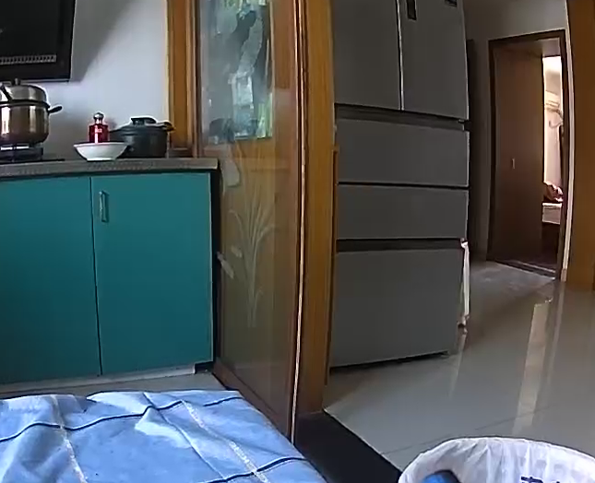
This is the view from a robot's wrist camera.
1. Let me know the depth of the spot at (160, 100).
It's roughly 239.7 cm from the lens.
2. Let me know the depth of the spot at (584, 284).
It's roughly 415.4 cm from the lens.
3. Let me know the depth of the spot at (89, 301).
It's roughly 184.3 cm from the lens.
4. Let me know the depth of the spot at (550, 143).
It's roughly 519.8 cm from the lens.
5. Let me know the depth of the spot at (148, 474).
It's roughly 49.5 cm from the lens.
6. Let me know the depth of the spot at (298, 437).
It's roughly 161.0 cm from the lens.
